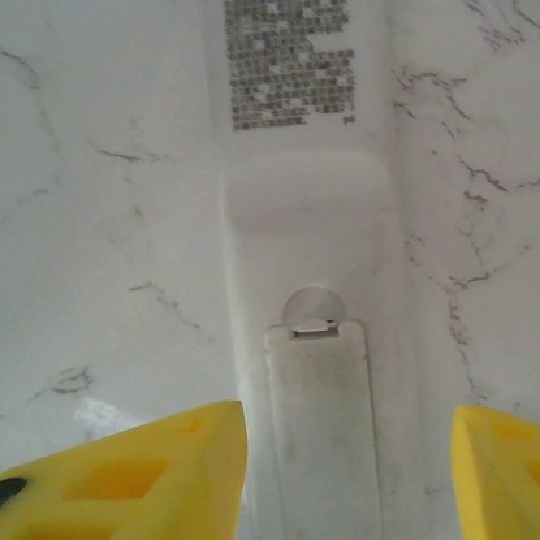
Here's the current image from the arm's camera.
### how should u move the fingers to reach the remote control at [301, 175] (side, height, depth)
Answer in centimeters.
1.3 left, then 3.0 up, then 5.6 forward

